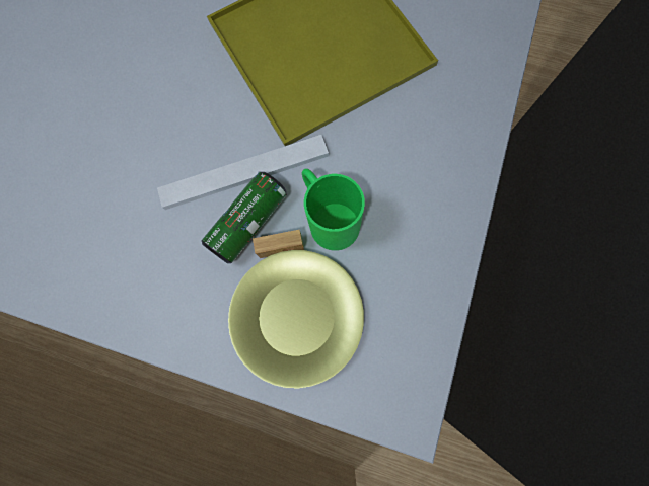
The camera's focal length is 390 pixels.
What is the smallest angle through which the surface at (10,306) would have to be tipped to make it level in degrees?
0°.
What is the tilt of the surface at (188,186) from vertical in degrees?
90°.
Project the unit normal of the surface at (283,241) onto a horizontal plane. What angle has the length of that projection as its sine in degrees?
1°.
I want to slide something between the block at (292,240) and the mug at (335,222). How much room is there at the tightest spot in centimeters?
1.4 centimetres.
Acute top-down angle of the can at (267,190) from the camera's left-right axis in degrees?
53°.
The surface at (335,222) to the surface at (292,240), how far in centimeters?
7.5 centimetres.
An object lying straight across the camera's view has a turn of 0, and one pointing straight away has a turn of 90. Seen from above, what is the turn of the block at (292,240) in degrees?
11°.
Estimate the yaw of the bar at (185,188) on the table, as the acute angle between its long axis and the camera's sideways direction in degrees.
19°.
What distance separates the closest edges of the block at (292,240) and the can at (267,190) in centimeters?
0.5 centimetres.
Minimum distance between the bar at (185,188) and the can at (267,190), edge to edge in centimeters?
0.7 centimetres.
